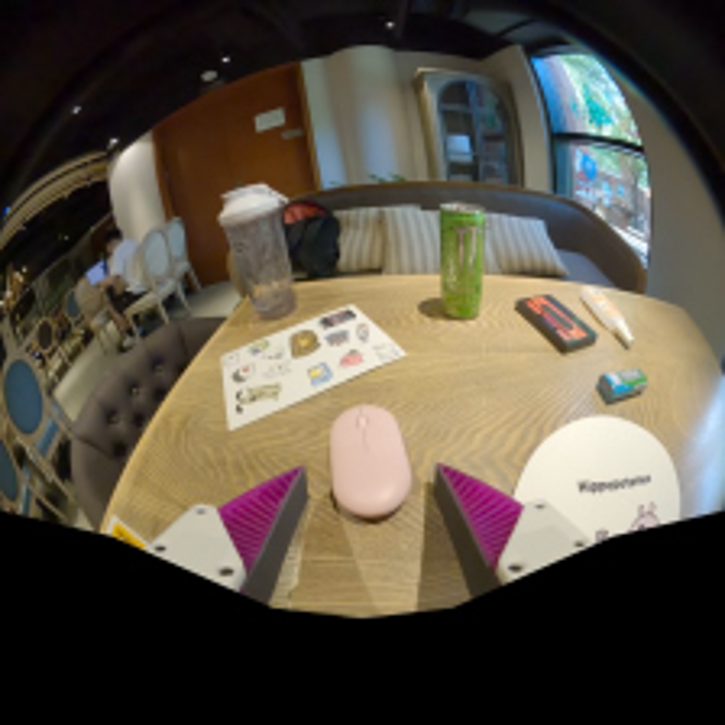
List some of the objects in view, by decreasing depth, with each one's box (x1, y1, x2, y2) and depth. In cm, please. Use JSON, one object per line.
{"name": "striped pillow", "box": [333, 207, 385, 272], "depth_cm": 121.2}
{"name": "black backpack", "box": [282, 201, 340, 278], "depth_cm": 118.2}
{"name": "striped pillow", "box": [382, 210, 502, 275], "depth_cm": 104.8}
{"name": "gray sofa", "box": [295, 181, 647, 291], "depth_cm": 98.8}
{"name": "striped pillow", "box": [485, 214, 570, 278], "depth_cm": 94.6}
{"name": "white sticker sheet", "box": [220, 304, 405, 430], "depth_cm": 33.3}
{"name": "black rectangular case", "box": [515, 295, 596, 353], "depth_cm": 33.2}
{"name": "clear plastic cup", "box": [220, 184, 295, 320], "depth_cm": 32.5}
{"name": "green can", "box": [440, 204, 485, 320], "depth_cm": 28.6}
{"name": "pink computer mouse", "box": [330, 405, 411, 518], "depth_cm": 20.1}

